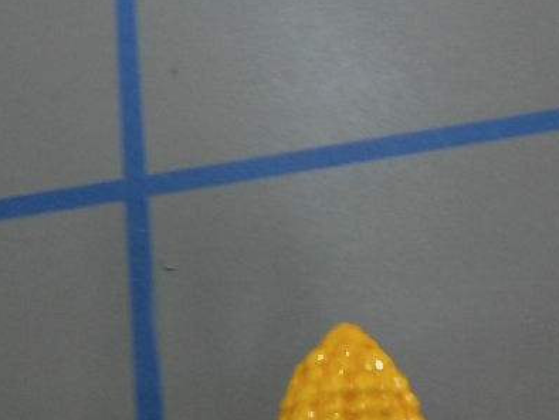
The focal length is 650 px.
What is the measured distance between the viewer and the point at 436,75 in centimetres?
28.3

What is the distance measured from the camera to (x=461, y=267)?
0.804 ft

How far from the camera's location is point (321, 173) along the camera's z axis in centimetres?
26.6

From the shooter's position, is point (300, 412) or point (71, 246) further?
point (71, 246)

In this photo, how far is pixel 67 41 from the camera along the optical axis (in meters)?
0.303

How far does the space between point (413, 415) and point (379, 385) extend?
0.037 ft

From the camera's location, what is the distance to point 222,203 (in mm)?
262

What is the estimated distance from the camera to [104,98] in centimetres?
28.8

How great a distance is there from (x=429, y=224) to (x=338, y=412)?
11.2cm

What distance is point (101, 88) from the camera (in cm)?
29.0

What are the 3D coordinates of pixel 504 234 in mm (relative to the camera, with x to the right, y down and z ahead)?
(86, 9, 250)

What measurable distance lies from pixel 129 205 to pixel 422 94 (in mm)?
131

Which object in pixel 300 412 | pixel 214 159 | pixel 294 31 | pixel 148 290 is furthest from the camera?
pixel 294 31

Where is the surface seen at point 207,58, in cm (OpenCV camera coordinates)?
(-3.2, -6.8, 29.4)

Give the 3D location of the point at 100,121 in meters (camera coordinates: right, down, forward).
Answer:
(-0.077, -0.038, 0.283)

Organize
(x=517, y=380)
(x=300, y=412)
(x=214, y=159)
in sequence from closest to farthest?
(x=300, y=412) → (x=517, y=380) → (x=214, y=159)

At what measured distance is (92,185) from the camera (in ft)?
0.884

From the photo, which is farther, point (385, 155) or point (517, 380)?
point (385, 155)

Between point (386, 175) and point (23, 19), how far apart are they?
188 millimetres

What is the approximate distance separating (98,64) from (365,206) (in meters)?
0.138

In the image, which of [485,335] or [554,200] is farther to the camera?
[554,200]

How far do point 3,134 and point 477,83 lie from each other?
20.5 cm

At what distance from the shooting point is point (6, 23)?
310mm
